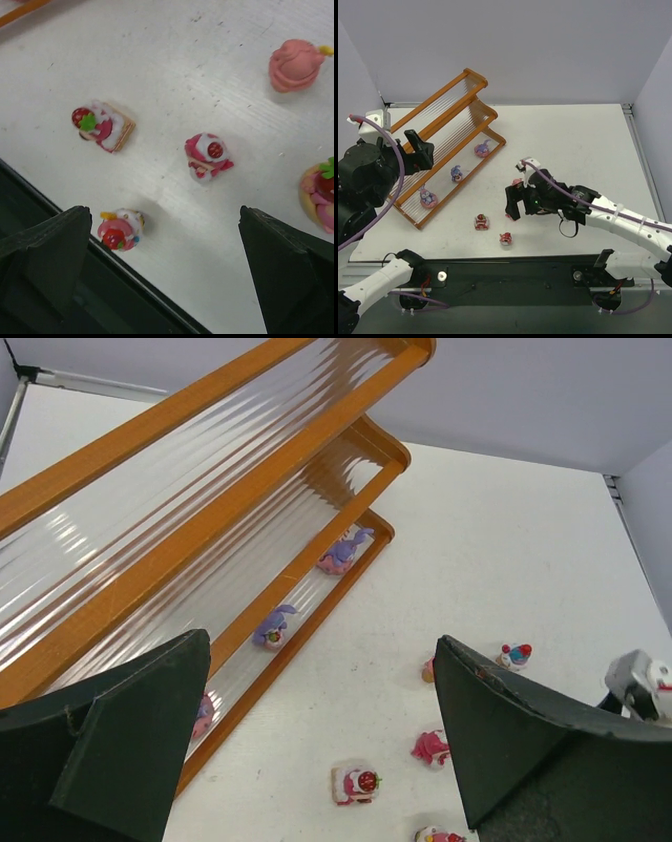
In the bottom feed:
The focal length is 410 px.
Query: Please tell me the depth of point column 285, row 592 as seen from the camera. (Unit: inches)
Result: About 16.4 inches from the camera.
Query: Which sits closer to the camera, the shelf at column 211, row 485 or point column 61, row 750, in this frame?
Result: The closer one is point column 61, row 750.
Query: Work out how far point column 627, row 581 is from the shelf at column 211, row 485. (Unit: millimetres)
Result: Best guess: 838 millimetres.
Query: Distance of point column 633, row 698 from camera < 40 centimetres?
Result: yes
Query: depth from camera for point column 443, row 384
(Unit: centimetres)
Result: Maybe 69.9 centimetres.
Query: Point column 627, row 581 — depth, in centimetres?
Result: Point column 627, row 581 sits about 79.9 centimetres away.
